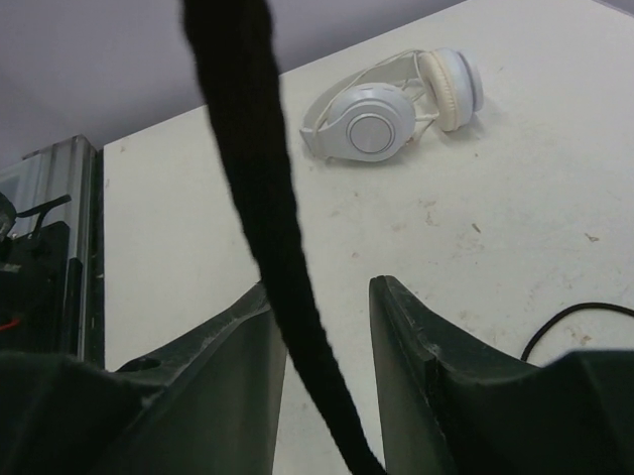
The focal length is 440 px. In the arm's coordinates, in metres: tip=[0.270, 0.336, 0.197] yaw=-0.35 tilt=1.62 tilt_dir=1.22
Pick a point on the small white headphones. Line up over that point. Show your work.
Small white headphones: at (362, 117)
Where the gripper would land: (386, 452)
Gap right in the image ≈ 0.006 m (measured in the arm's xy plane; from this camera angle, the point appears left of the landing spot)
Gap up in the image ≈ 0.284 m
Image right, in the arm's axes = (cos(yaw), sin(yaw)) = (cos(-0.35), sin(-0.35)) = (0.939, -0.343)
Image up, in the arm's axes = (-sin(yaw), cos(yaw)) = (0.343, 0.939)
Move = gap right × image right + gap up × image up = 0.006 × (0.939, -0.343) + 0.284 × (0.343, 0.939) = (0.103, 0.265) m
Goal = tip + move = (0.270, 0.336) + (0.103, 0.265) = (0.373, 0.601) m
Distance to move = √(0.103² + 0.265²) = 0.284 m
Lined up before the move (within 0.02 m)? 0.284 ≥ 0.02, so no
